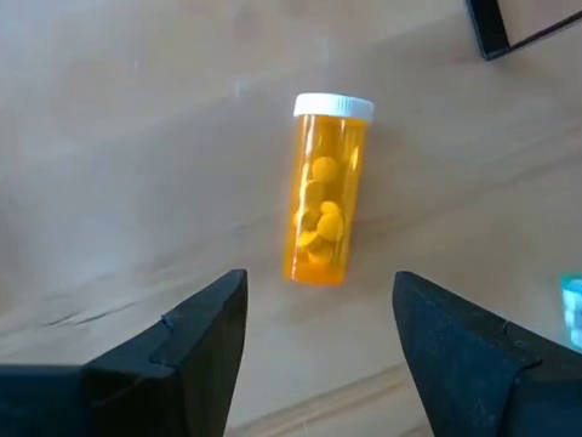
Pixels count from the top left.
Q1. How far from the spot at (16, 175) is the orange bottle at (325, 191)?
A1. Approximately 11.4cm.

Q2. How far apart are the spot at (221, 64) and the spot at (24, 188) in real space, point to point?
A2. Approximately 8.6cm.

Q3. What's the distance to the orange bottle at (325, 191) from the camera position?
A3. Approximately 14.1cm.

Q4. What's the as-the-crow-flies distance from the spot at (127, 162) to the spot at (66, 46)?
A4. Approximately 4.6cm.

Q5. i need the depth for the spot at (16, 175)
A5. Approximately 14.5cm.

